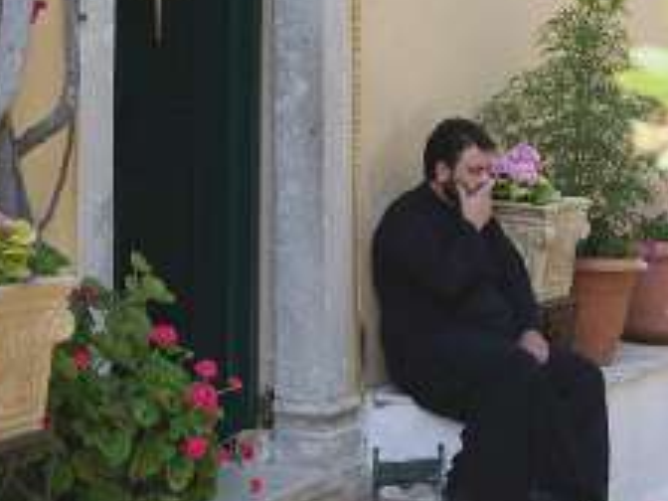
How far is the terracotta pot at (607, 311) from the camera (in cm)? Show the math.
Endpoints: (621, 258), (599, 366)
Real size ~ 38.2 cm
Size in pixels = sqrt((621 - 599)**2 + (366 - 258)**2) = 110 px
Focal length ~ 2230 px
Depth = focal length * real size / size in pixels = 2230 * 38.2 / 110 = 774.4 cm
